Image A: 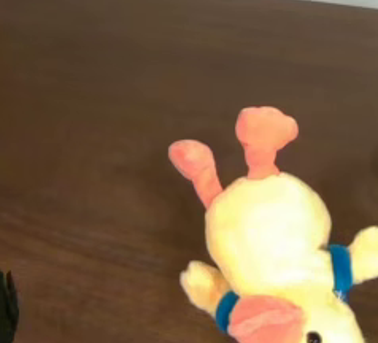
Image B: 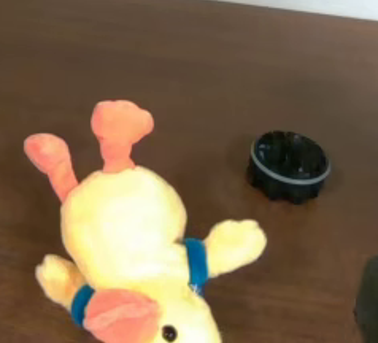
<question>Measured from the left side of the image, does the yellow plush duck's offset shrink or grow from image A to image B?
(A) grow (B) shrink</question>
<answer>B</answer>
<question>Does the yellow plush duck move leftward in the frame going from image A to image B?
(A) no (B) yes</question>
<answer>B</answer>
